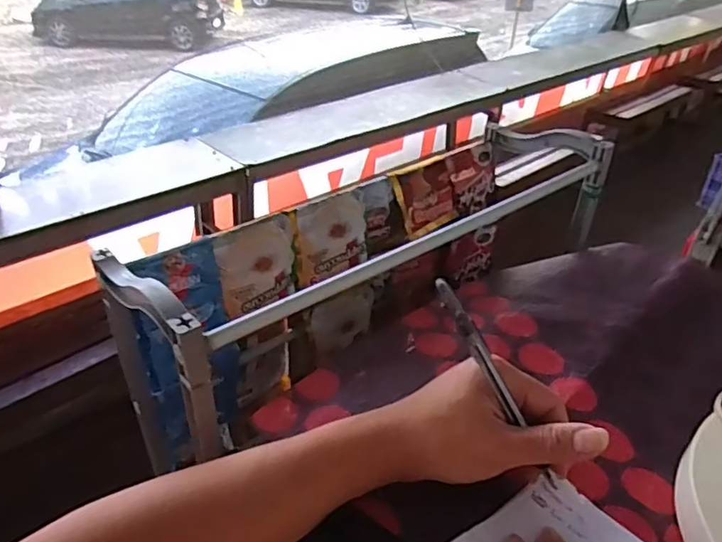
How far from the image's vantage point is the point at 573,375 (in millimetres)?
463

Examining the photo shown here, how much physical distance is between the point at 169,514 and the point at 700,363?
454 mm

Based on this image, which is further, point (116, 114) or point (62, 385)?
point (116, 114)

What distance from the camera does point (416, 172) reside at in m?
0.63

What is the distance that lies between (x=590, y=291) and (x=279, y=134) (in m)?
2.11

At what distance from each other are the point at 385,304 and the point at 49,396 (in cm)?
145.7

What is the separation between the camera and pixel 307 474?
328 millimetres

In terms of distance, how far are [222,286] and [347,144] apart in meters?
2.15

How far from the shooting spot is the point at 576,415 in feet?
1.41

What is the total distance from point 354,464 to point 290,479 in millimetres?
39

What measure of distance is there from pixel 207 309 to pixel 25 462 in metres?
1.55

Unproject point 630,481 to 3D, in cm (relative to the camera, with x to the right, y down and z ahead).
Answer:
(18.7, 14.6, 38.2)

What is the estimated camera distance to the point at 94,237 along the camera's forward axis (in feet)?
6.91

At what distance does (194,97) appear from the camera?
2448 mm

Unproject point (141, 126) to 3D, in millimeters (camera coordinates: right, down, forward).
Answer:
(-886, -578, 2273)

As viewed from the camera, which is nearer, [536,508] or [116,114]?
[536,508]

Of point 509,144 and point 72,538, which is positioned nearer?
point 72,538

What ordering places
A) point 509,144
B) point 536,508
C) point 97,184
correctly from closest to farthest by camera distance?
point 536,508 < point 509,144 < point 97,184

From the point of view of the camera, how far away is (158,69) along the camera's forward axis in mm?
2302

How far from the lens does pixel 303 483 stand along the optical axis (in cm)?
32.6

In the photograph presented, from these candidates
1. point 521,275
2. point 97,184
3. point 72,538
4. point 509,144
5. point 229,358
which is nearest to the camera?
point 72,538

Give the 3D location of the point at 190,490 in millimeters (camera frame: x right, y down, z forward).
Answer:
(-98, 126, 310)

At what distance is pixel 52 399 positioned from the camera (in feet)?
5.57
